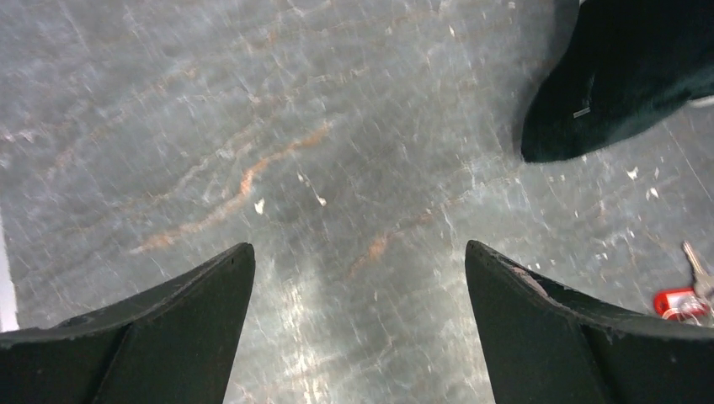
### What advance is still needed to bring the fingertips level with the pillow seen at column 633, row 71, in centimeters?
About 13 centimeters.

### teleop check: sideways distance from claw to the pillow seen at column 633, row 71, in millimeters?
Best guess: 173 millimeters right.

